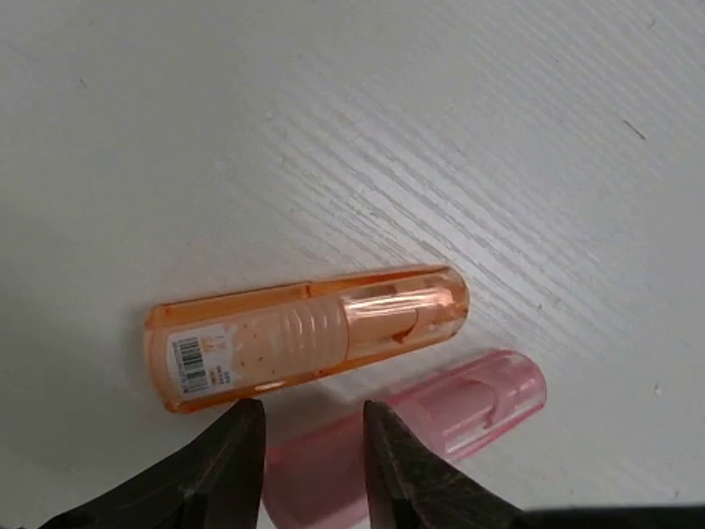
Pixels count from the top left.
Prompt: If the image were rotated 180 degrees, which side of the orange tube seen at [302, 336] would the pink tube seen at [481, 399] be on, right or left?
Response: left

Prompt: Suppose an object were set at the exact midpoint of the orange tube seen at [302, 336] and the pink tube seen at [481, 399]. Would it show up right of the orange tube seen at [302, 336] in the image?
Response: yes

